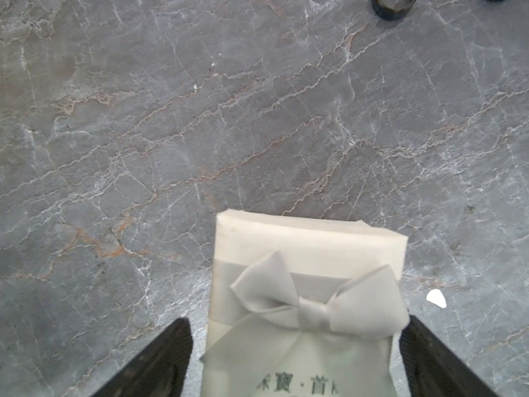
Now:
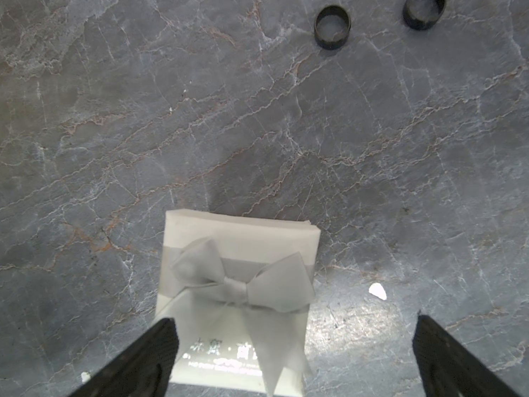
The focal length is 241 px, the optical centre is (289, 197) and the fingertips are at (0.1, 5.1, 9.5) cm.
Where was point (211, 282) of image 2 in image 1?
[283, 304]
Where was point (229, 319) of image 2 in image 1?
[302, 349]
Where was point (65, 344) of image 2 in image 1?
[67, 365]
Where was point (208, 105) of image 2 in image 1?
[242, 83]
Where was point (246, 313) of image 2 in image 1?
[324, 341]
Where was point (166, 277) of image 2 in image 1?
[221, 299]
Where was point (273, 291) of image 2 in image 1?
[362, 314]
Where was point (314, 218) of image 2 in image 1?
[367, 218]
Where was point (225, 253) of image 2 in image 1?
[297, 268]
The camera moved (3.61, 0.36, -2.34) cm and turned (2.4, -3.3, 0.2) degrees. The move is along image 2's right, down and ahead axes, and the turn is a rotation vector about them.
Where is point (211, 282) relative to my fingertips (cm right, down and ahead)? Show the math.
Match in image 1: (283, 304)
Lens distortion: small
Without the rotation = (283, 304) rotated by (-2.4, 3.3, -0.2) degrees = (297, 316)
Parallax in x = 297 - 211 = 86 px
Pixels from centre = 297 - 289 = 8 px
Depth = (focal length × move right - pixels from centre × move ahead) / parallax = (241 × 3.61 - 8 × (-2.34)) / 86 = (870.01 - (-18.72)) / 86 = 888.73 / 86 = 10.3 cm
Right of the camera ≈ -3.4 cm
Down from the camera ≈ 3.4 cm
From the fingertips = (right, down, depth) - fingertips = (-3.4, 3.4, 10.3) - (0.1, 5.1, 9.5) = (-3.5, -1.7, 0.8) cm
Between the fingers? maybe
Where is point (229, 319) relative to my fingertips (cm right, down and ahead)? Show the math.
Match in image 1: (302, 349)
Lens distortion: small
Without the rotation = (302, 349) rotated by (-2.4, 3.3, -0.2) degrees = (317, 364)
Parallax in x = 317 - 229 = 88 px
Pixels from centre = 317 - 289 = 28 px
Depth = (focal length × move right - pixels from centre × move ahead) / parallax = (241 × 3.61 - 28 × (-2.34)) / 88 = (870.01 - (-65.52)) / 88 = 935.53 / 88 = 10.6 cm
Right of the camera ≈ -2.7 cm
Down from the camera ≈ 5.0 cm
From the fingertips = (right, down, depth) - fingertips = (-2.7, 5.0, 10.6) - (0.1, 5.1, 9.5) = (-2.8, -0.1, 1.1) cm
Between the fingers? maybe
